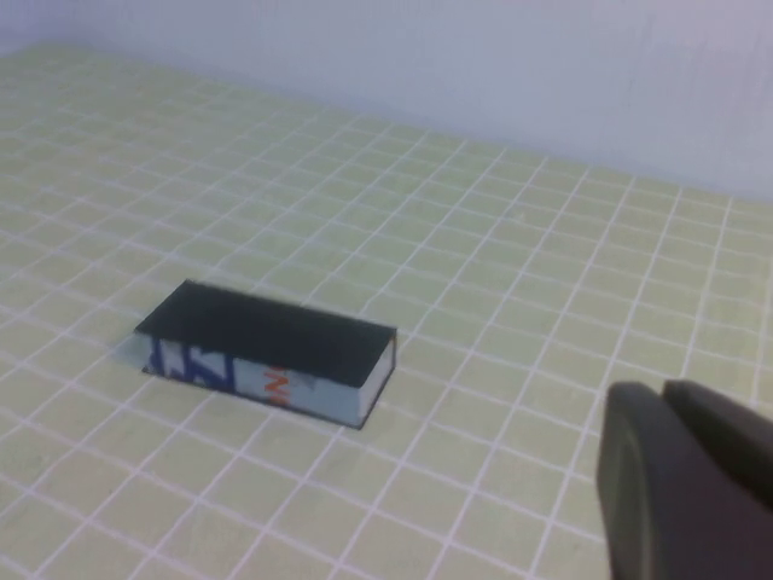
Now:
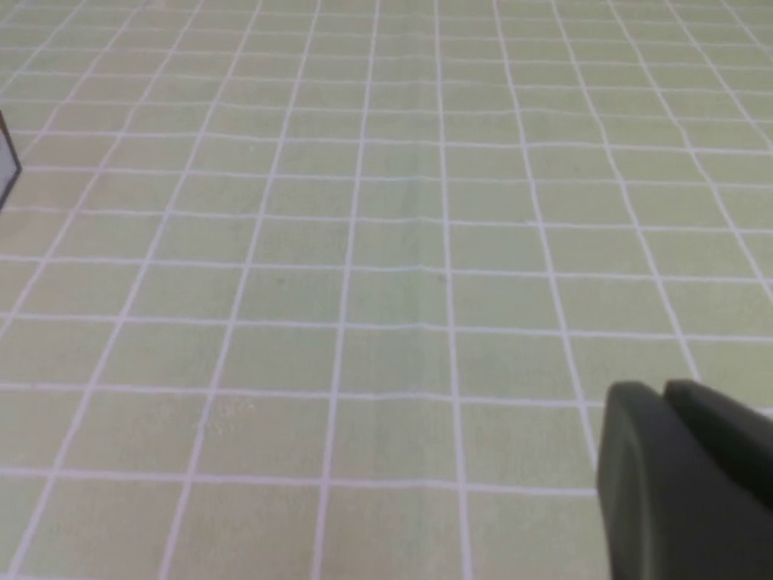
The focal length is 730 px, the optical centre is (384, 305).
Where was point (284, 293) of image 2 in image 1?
[579, 563]
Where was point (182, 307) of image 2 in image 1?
[495, 547]
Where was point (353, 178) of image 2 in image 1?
hidden
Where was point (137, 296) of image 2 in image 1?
[462, 523]
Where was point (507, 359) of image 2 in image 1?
out of view
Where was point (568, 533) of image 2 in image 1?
out of view
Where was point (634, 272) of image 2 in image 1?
out of view
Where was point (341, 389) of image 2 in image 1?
out of view
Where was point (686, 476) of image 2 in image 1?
on the gripper
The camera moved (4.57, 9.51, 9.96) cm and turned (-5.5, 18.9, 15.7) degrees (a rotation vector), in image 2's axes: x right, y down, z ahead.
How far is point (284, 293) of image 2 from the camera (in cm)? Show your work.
In image 1: (579, 563)
Lens distortion: small
Corrected for the turn = (579, 563) rotated by (5.5, -18.9, -15.7) degrees = (383, 452)
Parallax in y = 452 - 293 = 159 px
Pixels from centre = 452 - 305 = 147 px
Depth = (focal length * move down - pixels from centre * move ahead) / parallax = (730 * 9.51 - 147 * 9.96) / 159 = (6942.3 - 1464.12) / 159 = 5478.18 / 159 = 34.5 cm
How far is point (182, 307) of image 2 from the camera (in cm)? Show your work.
In image 1: (495, 547)
Lens distortion: small
Corrected for the turn = (495, 547) rotated by (5.5, -18.9, -15.7) degrees = (305, 465)
Parallax in y = 465 - 307 = 158 px
Pixels from centre = 465 - 305 = 160 px
Depth = (focal length * move down - pixels from centre * move ahead) / parallax = (730 * 9.51 - 160 * 9.96) / 158 = (6942.3 - 1593.6) / 158 = 5348.7 / 158 = 33.9 cm
